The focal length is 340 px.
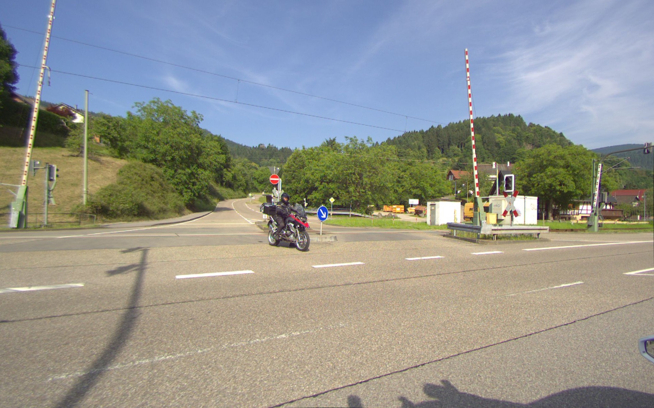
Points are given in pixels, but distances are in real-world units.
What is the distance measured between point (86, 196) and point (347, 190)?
36071mm

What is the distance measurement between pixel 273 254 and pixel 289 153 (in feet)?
220

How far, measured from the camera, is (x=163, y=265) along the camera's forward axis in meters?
7.43

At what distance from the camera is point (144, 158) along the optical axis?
4178cm

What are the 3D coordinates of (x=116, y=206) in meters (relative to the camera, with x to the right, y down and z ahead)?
(-15.79, 0.01, 24.85)

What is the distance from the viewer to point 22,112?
4082cm

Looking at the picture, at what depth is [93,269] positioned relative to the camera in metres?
6.87

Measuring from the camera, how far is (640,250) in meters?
12.5

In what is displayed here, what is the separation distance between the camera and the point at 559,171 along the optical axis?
4919cm

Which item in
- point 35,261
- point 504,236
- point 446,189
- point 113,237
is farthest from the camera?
point 446,189

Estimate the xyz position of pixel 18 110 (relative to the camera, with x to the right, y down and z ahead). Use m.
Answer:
(-37.51, -11.17, 40.44)

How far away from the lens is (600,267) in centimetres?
859

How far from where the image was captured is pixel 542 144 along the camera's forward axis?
56.3 metres

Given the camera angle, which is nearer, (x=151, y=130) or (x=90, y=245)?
(x=90, y=245)

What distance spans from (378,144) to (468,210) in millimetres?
16434

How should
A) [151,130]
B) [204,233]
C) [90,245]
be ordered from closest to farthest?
[90,245]
[204,233]
[151,130]

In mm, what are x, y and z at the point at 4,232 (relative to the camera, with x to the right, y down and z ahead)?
(-12288, 957, 12683)

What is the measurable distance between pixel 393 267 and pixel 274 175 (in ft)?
48.2

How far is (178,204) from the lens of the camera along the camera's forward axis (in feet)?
134

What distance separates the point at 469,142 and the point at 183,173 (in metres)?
38.9

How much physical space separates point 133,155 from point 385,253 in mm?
40633

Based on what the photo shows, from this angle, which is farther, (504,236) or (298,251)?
(504,236)
